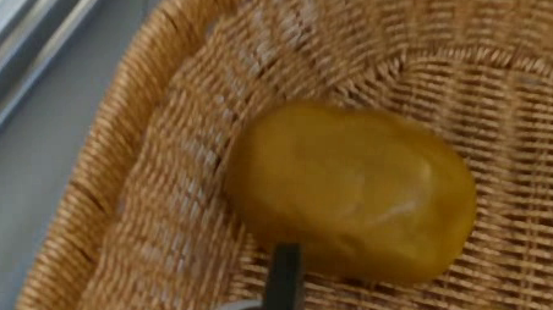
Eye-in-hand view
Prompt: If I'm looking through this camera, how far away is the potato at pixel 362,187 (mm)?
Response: 253

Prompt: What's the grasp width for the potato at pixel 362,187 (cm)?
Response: 6.0

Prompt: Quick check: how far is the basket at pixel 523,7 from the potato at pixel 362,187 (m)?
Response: 0.124

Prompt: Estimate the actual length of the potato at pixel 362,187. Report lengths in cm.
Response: 9.1

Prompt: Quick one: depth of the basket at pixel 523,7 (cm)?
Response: 32.2

